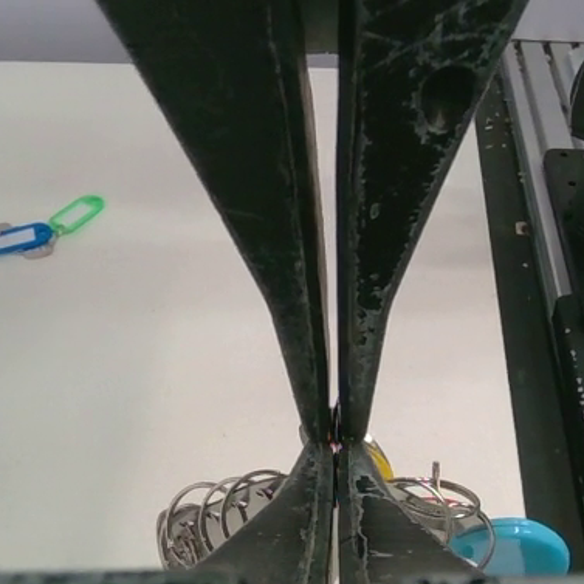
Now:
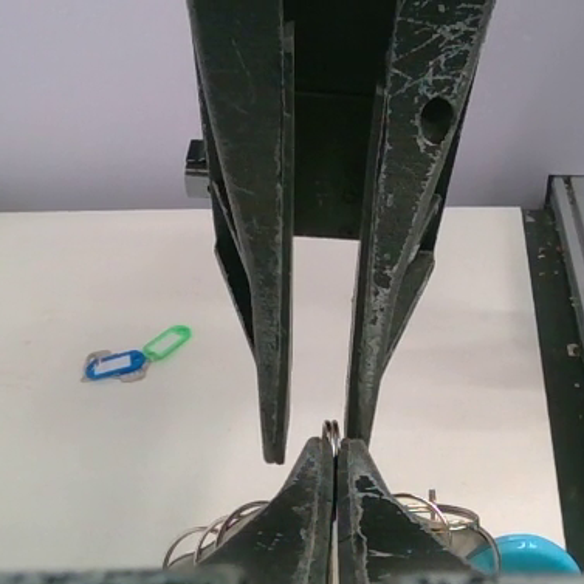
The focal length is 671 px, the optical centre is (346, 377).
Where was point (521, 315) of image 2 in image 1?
[467, 189]
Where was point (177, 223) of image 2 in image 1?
[79, 80]
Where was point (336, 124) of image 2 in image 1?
moved
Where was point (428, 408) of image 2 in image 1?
hidden
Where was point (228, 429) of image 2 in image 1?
[150, 311]
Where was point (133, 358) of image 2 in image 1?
[38, 232]
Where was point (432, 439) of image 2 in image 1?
hidden
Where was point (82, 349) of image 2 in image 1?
out of view
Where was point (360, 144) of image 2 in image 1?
moved
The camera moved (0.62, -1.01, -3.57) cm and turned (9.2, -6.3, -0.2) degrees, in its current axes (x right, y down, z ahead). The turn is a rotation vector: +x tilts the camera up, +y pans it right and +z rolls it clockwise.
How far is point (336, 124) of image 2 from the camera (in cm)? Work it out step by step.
Same point in image 1: it moved, so can't triangulate
Estimated depth ≈ 17.0 cm
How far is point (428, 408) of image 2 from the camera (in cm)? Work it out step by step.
Same point in image 1: hidden, so can't triangulate
Estimated depth ≈ 48.9 cm
